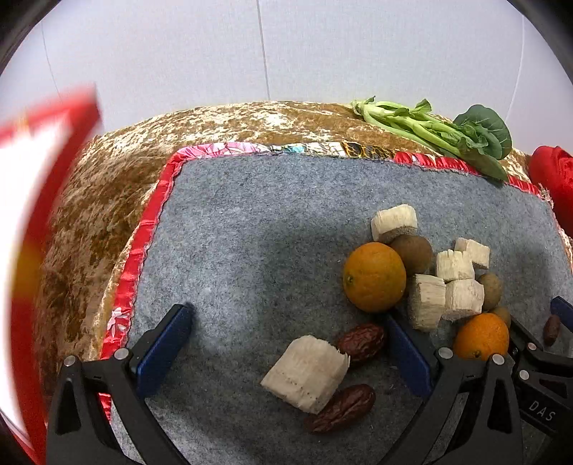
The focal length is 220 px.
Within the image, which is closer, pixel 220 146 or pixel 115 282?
pixel 115 282

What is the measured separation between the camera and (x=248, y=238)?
0.387 ft

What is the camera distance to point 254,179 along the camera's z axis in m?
0.14

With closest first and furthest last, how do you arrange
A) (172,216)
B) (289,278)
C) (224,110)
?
(289,278) < (172,216) < (224,110)

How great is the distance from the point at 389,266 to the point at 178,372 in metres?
0.11

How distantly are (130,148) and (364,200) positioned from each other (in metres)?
0.25

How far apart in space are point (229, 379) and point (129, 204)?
0.15m

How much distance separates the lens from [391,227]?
0.343ft

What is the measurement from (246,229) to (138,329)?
0.08 meters

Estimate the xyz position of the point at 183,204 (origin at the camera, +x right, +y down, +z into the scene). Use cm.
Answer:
(-6.5, -2.4, 13.2)

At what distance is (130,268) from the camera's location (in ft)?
0.35

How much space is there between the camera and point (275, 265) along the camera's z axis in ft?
0.36

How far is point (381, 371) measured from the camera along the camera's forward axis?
3.28 inches

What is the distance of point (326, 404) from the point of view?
2.79 inches

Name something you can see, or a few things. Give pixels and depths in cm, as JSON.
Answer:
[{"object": "pale chunk", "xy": [306, 372], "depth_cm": 7.2}]

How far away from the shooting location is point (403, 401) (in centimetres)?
7.2

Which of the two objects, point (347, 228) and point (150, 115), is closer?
point (347, 228)

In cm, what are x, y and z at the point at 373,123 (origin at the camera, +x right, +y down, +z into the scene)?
(9.5, -12.6, 19.7)
